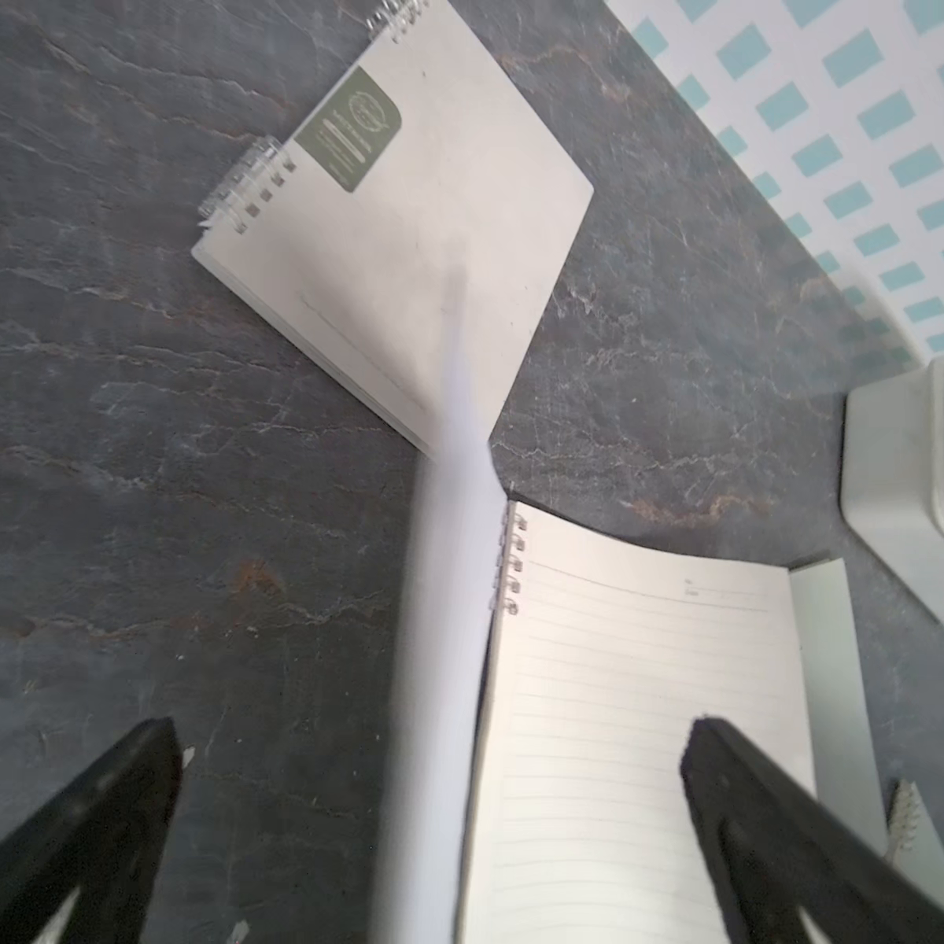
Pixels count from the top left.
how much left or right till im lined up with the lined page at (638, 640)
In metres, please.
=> 0.125 to the right
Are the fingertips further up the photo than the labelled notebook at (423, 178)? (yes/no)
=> no
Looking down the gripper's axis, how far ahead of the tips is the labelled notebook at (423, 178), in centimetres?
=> 24.6
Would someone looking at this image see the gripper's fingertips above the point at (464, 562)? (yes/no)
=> no
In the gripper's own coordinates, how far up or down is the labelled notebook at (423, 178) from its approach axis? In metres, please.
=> 0.085 up
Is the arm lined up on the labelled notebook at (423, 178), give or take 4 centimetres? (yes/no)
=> no
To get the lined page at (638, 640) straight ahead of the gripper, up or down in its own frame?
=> down
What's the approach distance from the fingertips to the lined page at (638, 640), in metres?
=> 0.166
